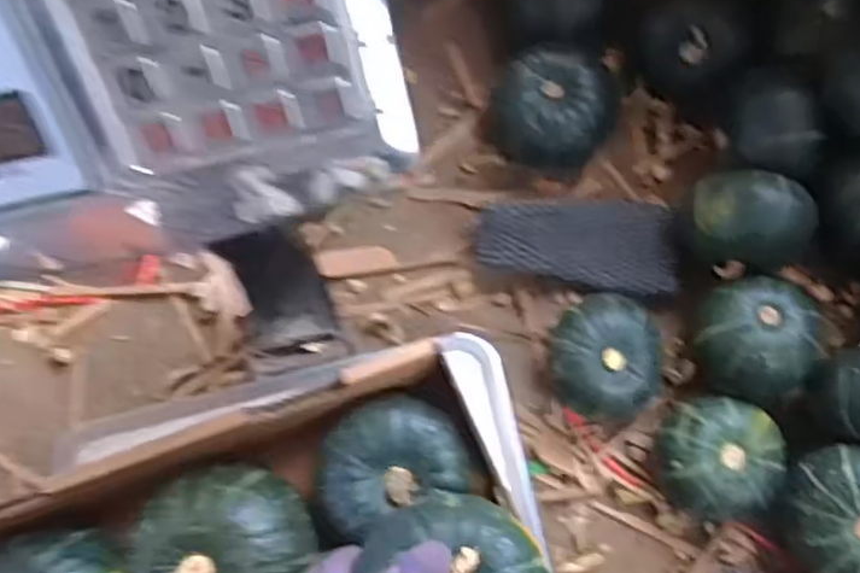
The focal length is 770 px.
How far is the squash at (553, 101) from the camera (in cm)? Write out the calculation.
Opposite edges: (489, 107), (619, 107)
True span ~ 10.0 cm
Span in the image = 619 - 489 = 130 px
Distance from the camera = focal length * true span / span in the image = 770 * 10.0 / 130 = 59.2 cm
